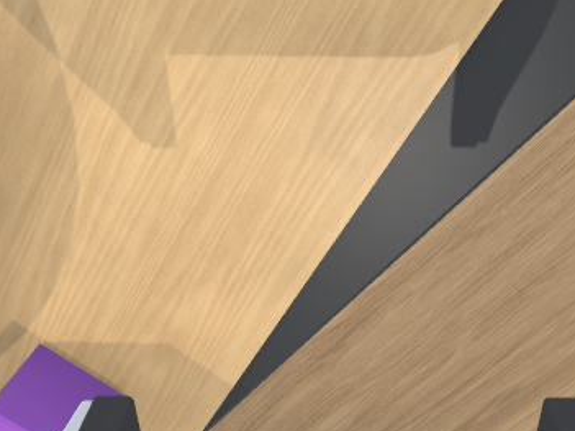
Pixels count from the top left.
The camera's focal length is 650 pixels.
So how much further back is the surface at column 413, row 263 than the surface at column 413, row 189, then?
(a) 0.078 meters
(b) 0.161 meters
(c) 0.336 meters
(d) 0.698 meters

d

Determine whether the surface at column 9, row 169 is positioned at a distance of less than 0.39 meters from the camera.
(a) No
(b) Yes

b

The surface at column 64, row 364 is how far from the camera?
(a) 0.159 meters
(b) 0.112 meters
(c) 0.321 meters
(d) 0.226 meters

d

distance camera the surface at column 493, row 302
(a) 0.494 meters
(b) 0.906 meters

b

